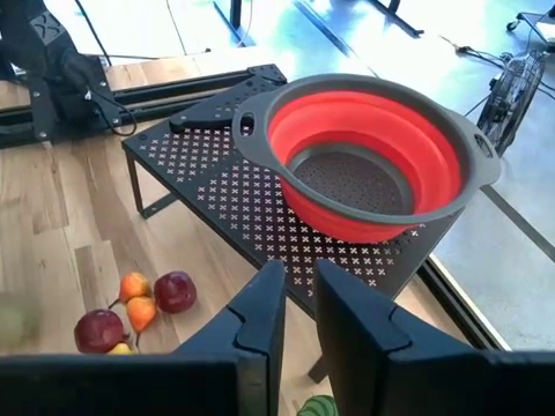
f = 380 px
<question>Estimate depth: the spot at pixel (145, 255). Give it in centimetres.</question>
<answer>47.6</answer>
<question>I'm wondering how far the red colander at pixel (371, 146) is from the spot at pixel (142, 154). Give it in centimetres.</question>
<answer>25.3</answer>
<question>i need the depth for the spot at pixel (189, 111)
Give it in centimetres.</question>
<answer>44.1</answer>
